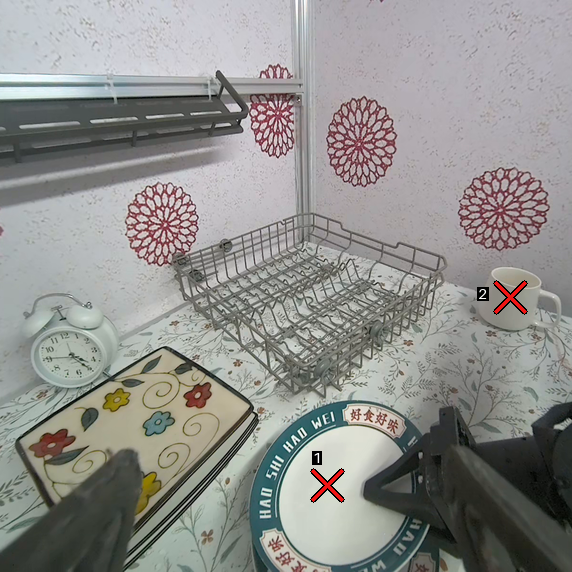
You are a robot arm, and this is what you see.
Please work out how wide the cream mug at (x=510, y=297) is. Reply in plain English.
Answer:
Somewhere near 11.2cm.
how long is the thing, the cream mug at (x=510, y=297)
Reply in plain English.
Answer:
Around 16.6cm, longest side.
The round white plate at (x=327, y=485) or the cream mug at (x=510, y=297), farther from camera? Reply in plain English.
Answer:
The cream mug sits farther back.
